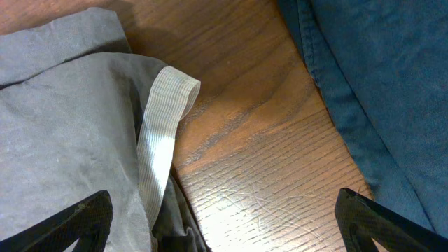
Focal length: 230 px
1. Relative to my fingertips, how far to the side is the navy garment at (372, 43)?
A. left: 102 millimetres
B. right: 102 millimetres
B
2. From the wrist camera's point of view, how high or low is the navy garment at (372, 43) relative to the gripper's aim?
A. down: 58 millimetres
B. up: 58 millimetres
B
3. how far ahead of the gripper tips is the navy garment at (372, 43) along its axis
A. 530 millimetres
B. 164 millimetres
C. 295 millimetres
D. 91 millimetres
D
